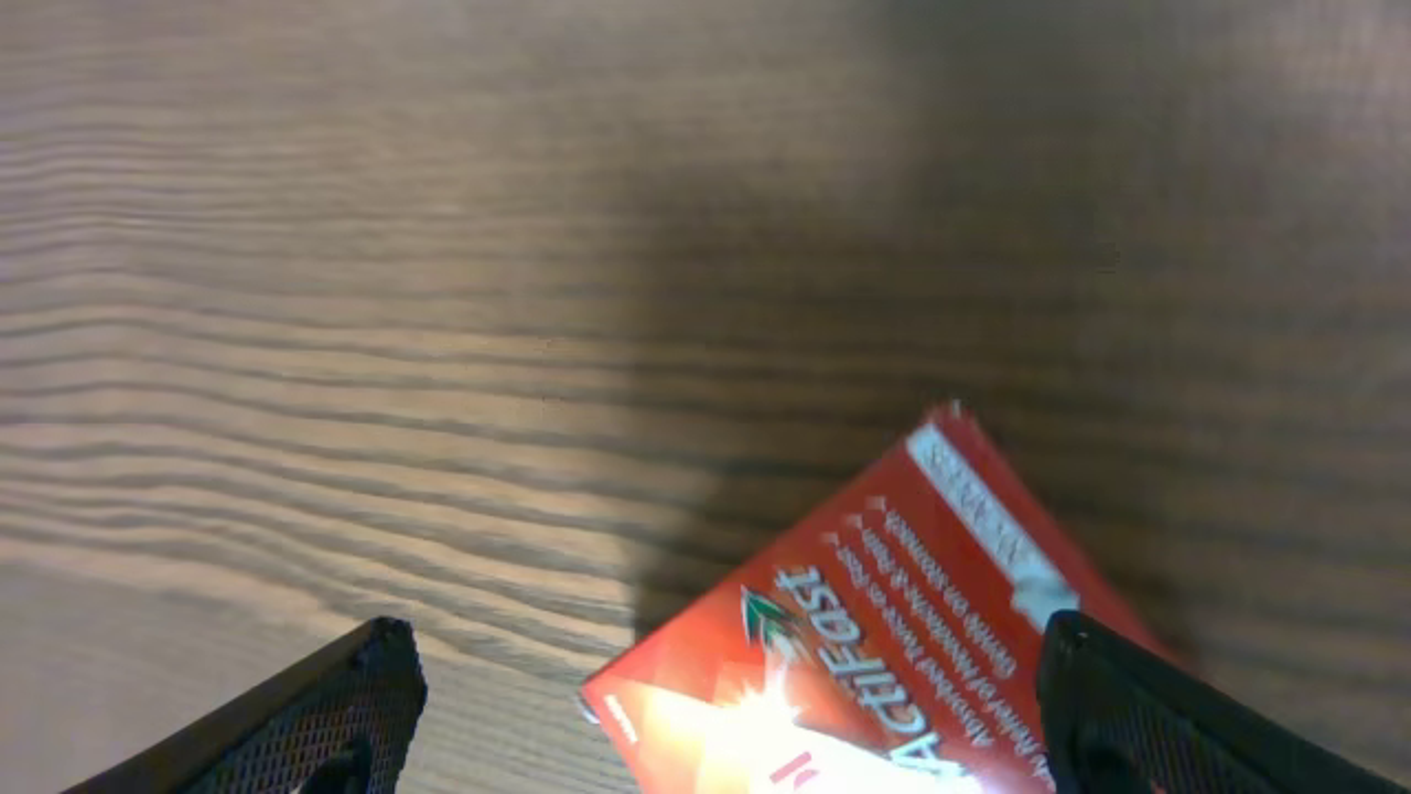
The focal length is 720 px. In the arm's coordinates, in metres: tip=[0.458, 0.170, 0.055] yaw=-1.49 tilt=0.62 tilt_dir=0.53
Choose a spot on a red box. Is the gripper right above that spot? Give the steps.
Red box: at (834, 680)
Where the gripper would land: (758, 609)
Offset right in the picture: about 0.013 m
Offset up in the picture: about -0.011 m
Picture right, in the arm's axes = (cos(yaw), sin(yaw)) = (cos(-1.49), sin(-1.49)) = (0.081, -0.997)
Picture up, in the arm's axes = (-sin(yaw), cos(yaw)) = (0.997, 0.081)
Move = offset right * picture right + offset up * picture up = 0.013 * (0.081, -0.997) + (-0.011) * (0.997, 0.081) = (-0.010, -0.014) m
Goal = tip + move = (0.458, 0.170) + (-0.010, -0.014) = (0.448, 0.156) m
Length of the move = sqrt((-0.010)^2 + (-0.014)^2) = 0.017 m
Lined up (within 0.02 m)? 0.017 < 0.02, so yes
